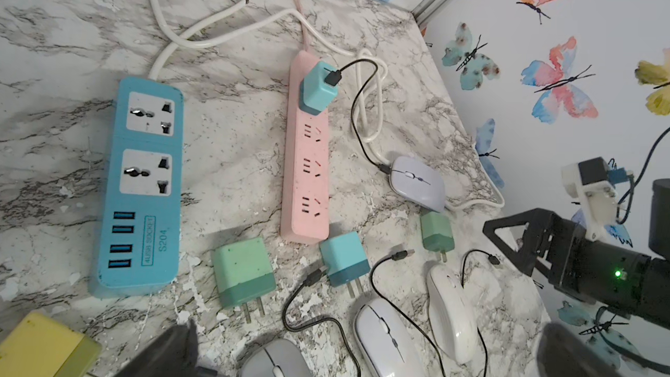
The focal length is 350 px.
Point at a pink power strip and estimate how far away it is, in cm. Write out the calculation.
Pixel: (305, 162)
Endpoints: (286, 146), (328, 148)
Size in the image = √((328 - 286)² + (148 - 146)²) = 42 px
Real size ≈ 4.8 cm
Depth = focal length × real size / size in the image = 350 × 4.8 / 42 = 40.0 cm
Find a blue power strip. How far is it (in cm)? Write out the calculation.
Pixel: (138, 238)
Endpoints: (131, 295), (162, 84)
Size in the image = √((162 - 131)² + (295 - 84)²) = 213 px
Real size ≈ 15.9 cm
Depth = focal length × real size / size in the image = 350 × 15.9 / 213 = 26.1 cm
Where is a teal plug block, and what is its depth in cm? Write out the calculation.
Pixel: (343, 255)
Endpoints: (326, 265), (365, 252)
Size in the image = √((365 - 326)² + (265 - 252)²) = 41 px
Real size ≈ 4.4 cm
Depth = focal length × real size / size in the image = 350 × 4.4 / 41 = 37.6 cm
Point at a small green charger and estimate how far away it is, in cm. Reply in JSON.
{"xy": [243, 268], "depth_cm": 29.2}
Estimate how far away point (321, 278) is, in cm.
36.7
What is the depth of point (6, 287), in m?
0.218
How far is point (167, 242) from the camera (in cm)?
26.0
